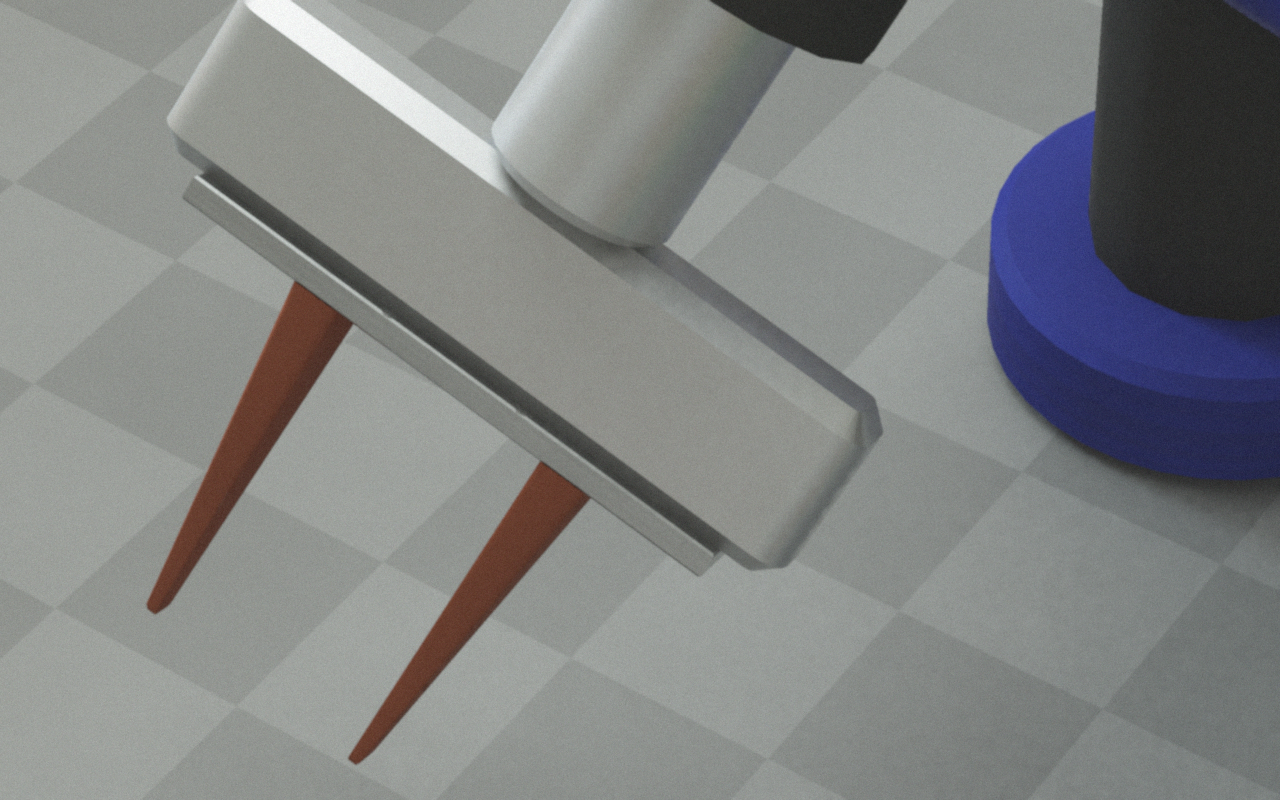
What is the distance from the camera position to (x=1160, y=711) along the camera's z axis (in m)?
0.972

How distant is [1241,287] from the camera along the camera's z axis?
3.312ft

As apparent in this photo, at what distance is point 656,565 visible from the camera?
3.314ft

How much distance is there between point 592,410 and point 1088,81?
0.354m

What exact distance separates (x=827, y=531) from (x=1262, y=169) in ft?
0.459

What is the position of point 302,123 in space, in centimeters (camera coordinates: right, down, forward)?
(-6.9, -5.6, 83.0)

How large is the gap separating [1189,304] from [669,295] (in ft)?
0.781

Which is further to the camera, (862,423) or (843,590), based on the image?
(843,590)

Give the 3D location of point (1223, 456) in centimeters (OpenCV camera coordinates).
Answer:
(14.5, 1.4, 101.6)

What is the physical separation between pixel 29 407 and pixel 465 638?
9.53 inches

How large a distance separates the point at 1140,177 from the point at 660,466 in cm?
22.3

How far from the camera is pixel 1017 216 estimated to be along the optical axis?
1047 mm

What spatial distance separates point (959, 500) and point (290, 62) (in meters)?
0.264

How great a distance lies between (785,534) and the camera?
82.0 centimetres

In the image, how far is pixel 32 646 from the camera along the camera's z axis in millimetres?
996

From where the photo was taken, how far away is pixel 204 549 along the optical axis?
874 millimetres

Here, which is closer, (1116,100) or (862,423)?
(862,423)

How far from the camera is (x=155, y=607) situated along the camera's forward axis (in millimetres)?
871

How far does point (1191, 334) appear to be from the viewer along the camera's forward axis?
3.327ft

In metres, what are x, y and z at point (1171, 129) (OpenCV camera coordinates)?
(0.128, -0.065, 0.983)
